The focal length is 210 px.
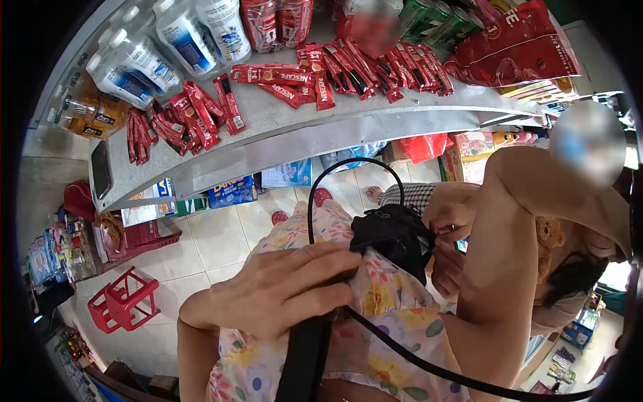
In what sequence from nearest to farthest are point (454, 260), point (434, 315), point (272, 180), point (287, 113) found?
point (434, 315)
point (454, 260)
point (287, 113)
point (272, 180)

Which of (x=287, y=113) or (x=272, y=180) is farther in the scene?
(x=272, y=180)

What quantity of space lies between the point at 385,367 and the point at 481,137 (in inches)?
64.58

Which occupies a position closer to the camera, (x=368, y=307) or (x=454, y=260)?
(x=368, y=307)

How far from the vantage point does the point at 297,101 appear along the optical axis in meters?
0.319

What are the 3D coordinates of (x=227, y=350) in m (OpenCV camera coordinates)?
(-0.111, 0.144, 0.162)

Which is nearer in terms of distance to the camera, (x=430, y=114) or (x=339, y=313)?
(x=339, y=313)

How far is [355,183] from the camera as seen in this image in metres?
1.344

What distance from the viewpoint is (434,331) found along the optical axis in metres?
0.138

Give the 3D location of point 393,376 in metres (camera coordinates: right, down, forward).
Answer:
(0.048, 0.126, 0.119)

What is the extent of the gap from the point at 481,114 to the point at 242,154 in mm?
1251

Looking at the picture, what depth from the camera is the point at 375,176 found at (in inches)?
54.71

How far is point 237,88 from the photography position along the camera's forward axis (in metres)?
0.302

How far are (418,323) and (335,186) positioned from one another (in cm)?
116.9

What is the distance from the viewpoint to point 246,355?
153 mm

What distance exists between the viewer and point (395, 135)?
79.9 centimetres

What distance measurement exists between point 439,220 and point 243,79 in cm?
43.7

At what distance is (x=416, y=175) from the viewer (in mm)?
1425

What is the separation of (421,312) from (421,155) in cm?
98.1

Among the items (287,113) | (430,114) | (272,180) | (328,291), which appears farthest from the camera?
(272,180)

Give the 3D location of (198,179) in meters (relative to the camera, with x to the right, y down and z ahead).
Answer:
(-0.523, -0.140, 0.678)

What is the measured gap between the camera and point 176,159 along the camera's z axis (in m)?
0.298

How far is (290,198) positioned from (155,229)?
0.902 meters
